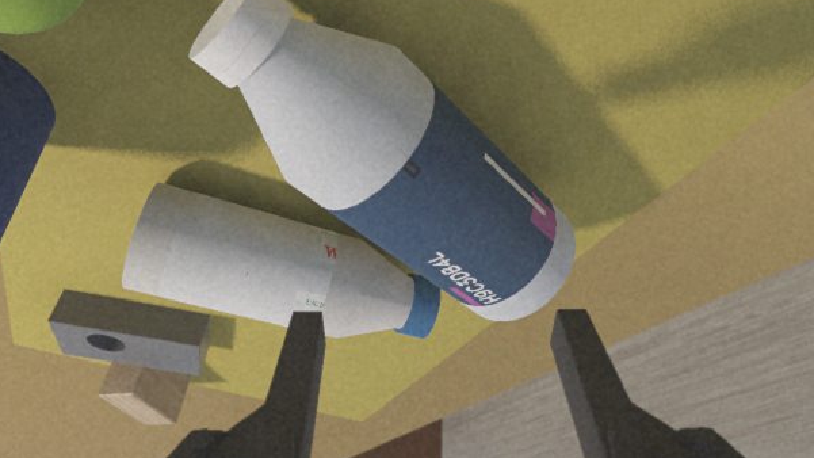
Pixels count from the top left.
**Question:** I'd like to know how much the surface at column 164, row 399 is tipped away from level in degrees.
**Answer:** 90 degrees

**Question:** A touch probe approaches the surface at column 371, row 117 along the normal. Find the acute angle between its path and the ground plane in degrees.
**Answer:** 38 degrees

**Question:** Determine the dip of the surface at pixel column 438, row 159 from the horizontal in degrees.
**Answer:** 53 degrees

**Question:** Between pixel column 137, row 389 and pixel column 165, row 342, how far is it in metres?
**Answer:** 0.060 m

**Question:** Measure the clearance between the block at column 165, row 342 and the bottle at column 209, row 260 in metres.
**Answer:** 0.084 m

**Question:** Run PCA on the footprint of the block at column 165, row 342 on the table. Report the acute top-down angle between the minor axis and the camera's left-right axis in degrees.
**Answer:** 76 degrees

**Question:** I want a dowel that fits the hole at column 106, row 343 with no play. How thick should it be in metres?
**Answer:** 0.023 m

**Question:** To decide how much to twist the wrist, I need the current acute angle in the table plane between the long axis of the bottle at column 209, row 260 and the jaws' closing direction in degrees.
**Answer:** 23 degrees

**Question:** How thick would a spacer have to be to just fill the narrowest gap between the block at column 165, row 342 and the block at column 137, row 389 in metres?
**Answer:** 0.009 m

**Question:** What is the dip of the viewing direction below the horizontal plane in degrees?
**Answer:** 38 degrees

